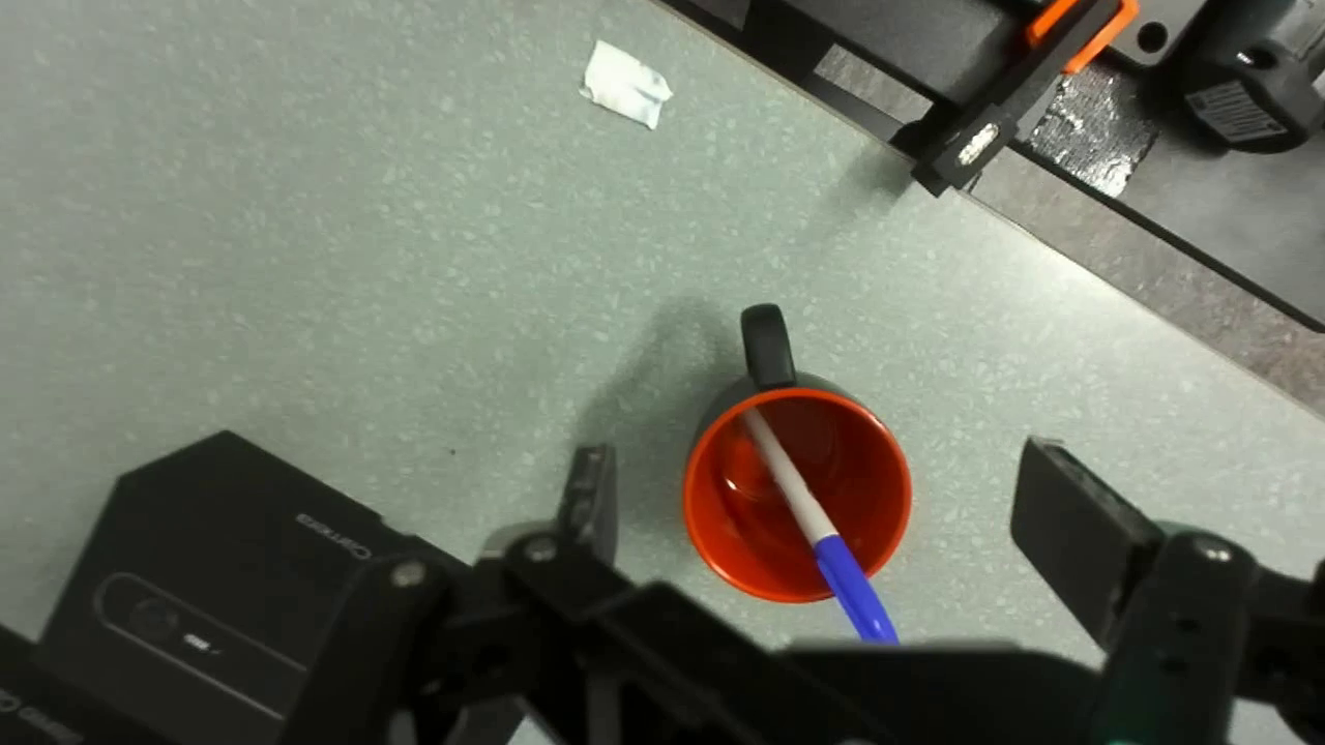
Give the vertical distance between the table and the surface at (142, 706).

3.3 inches

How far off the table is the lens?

14.8 inches

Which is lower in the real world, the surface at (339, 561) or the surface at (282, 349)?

the surface at (282, 349)

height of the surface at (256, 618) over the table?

3.1 inches

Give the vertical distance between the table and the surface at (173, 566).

3.1 inches

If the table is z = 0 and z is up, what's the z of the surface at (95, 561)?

3.2 inches

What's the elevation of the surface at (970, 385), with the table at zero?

0.0 inches

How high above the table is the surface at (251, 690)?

3.2 inches

